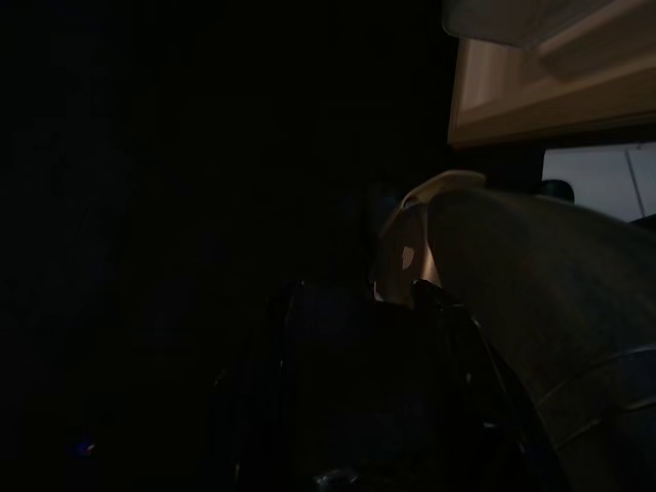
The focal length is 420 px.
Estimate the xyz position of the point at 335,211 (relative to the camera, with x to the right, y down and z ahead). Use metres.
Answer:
(0.003, -0.049, 0.650)

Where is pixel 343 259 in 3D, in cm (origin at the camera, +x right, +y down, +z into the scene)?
(1.6, 2.7, 65.9)

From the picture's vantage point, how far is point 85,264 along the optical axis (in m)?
0.668

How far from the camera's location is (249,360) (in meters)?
0.079

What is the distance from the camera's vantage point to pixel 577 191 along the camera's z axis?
691 millimetres

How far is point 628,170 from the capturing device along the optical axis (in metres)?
0.688

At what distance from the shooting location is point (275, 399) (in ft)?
0.243

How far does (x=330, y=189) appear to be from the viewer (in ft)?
2.114

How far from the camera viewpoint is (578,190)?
0.690 metres

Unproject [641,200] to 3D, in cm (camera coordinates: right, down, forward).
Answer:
(51.9, -7.1, 69.6)

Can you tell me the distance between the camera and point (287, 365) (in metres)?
0.081

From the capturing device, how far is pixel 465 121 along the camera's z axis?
533mm
